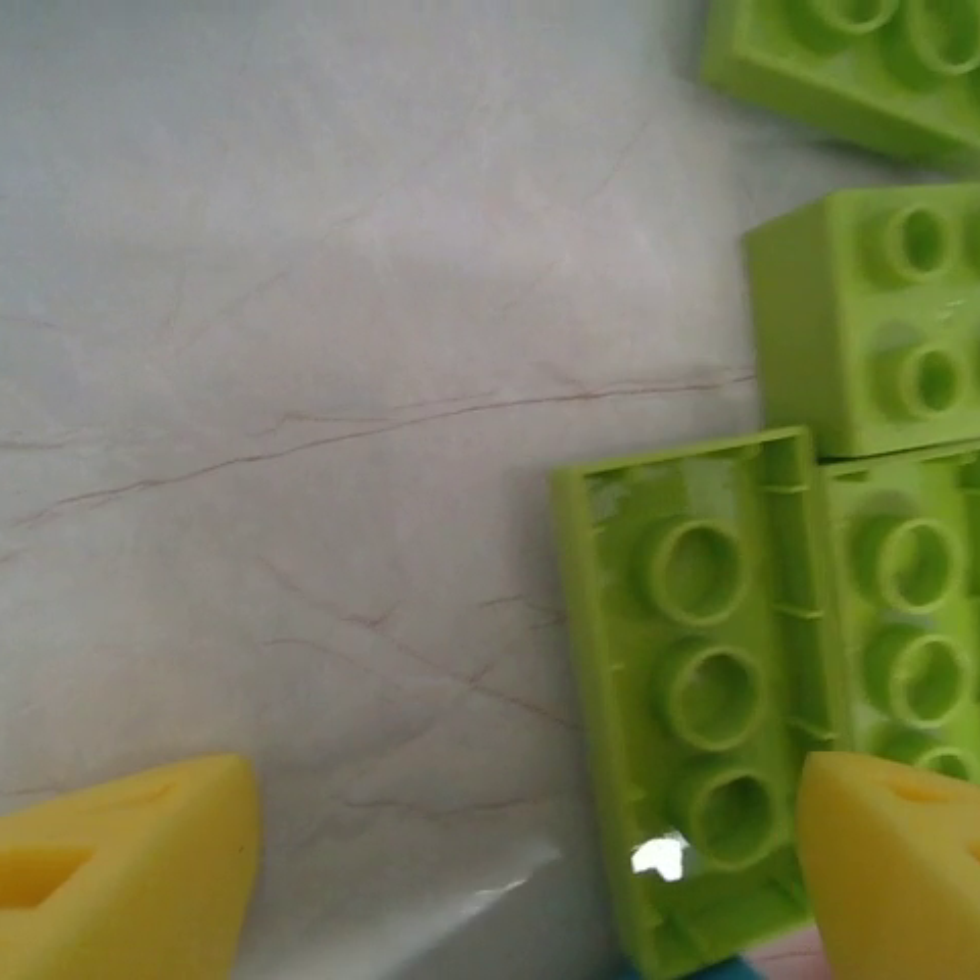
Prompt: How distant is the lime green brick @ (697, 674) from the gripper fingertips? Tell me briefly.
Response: Close to 2.6 cm.

